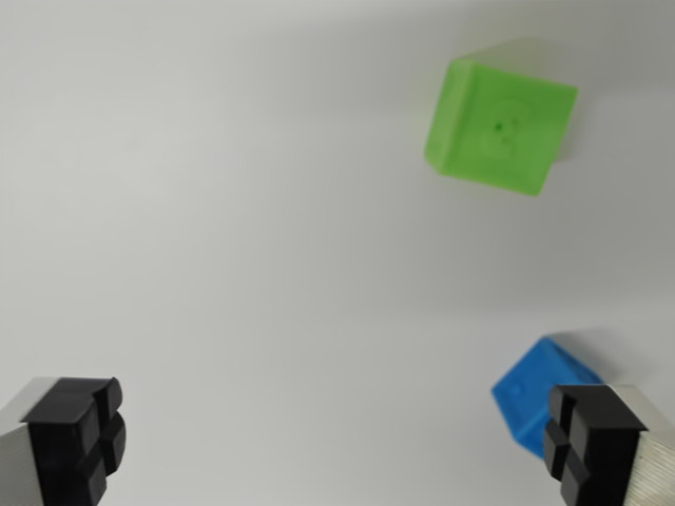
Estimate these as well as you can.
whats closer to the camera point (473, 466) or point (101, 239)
That would be point (101, 239).
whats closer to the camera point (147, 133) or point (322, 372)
That would be point (147, 133).
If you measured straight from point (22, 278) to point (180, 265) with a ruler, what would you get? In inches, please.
Roughly 4.0 in in a straight line.
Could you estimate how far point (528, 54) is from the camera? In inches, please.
11.9 in.
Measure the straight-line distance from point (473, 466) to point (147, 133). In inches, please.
I'd say 12.5 in.
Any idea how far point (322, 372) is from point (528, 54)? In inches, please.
Straight line: 9.3 in.
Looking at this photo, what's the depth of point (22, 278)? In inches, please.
Estimated at 13.6 in.
